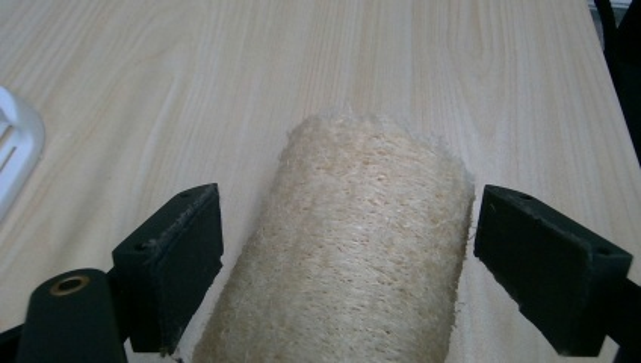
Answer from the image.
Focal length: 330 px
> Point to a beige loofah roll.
(x=363, y=244)
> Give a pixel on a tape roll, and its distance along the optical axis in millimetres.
No tape roll visible.
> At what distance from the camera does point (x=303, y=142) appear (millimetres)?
94 mm.
